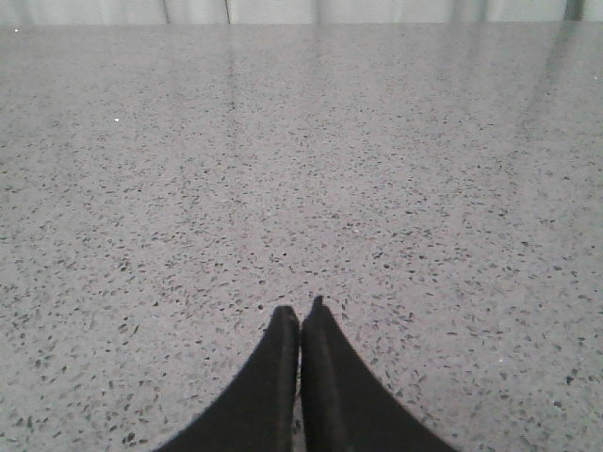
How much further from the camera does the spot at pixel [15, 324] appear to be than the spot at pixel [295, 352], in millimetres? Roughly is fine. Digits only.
86

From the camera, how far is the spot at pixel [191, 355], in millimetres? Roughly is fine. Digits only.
163

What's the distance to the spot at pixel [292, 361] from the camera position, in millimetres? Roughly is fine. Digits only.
86

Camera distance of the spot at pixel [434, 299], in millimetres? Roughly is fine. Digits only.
183

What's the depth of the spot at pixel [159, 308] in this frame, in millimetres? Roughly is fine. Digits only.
181

